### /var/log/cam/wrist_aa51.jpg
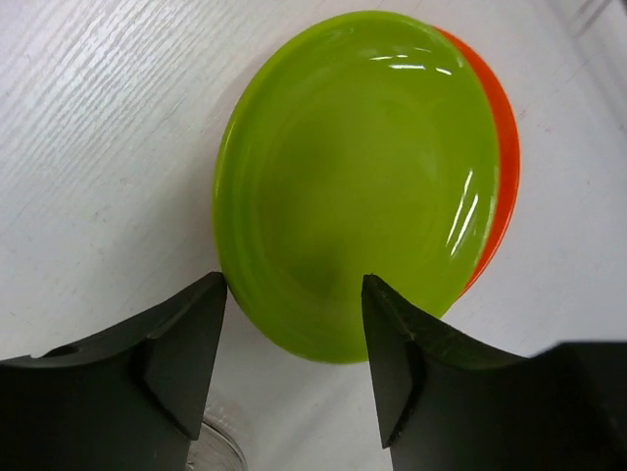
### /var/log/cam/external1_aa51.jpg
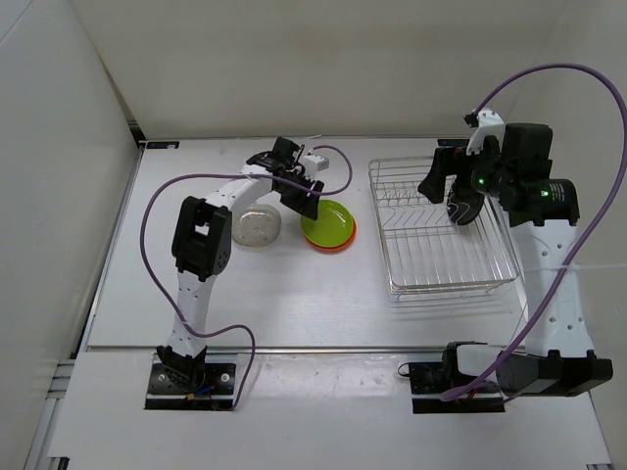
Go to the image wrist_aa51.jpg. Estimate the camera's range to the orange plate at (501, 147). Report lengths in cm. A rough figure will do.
It's 19 centimeters away.
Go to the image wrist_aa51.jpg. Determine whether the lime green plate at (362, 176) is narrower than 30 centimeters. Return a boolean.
true
